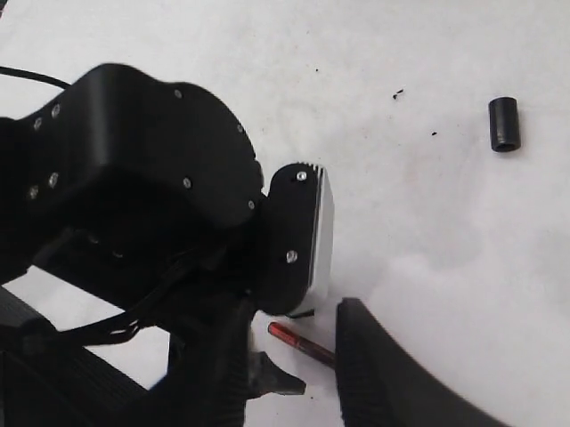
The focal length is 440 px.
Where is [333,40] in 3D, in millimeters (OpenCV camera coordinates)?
(37, -130, 370)

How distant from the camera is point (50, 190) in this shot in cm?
13.4

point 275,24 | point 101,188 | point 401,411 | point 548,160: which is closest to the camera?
point 401,411

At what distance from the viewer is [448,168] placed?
30.6 centimetres

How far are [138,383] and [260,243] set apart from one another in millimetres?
235

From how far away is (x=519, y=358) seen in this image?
261 mm

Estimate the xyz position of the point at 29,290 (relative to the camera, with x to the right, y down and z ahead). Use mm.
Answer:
(-258, 95, 437)

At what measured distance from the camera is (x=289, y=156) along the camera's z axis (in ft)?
1.18

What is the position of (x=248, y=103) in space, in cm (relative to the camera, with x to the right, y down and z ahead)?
(-3.7, -8.1, 38.9)

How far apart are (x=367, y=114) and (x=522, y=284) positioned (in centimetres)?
16.0

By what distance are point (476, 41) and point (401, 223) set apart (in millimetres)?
145

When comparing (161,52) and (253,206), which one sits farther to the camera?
(161,52)

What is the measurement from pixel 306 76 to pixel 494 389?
0.869ft

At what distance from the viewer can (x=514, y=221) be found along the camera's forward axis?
281 mm

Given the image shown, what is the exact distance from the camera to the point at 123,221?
0.14 meters

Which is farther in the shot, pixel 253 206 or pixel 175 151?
pixel 253 206

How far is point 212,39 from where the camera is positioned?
42.5 cm

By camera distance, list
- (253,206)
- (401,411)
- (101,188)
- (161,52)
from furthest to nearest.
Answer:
(161,52) → (253,206) → (101,188) → (401,411)

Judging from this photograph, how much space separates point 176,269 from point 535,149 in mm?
241

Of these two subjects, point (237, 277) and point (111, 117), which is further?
point (237, 277)

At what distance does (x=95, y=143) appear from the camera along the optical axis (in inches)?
4.95

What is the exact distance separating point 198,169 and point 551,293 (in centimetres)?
22.9

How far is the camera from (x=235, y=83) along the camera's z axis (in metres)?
0.40
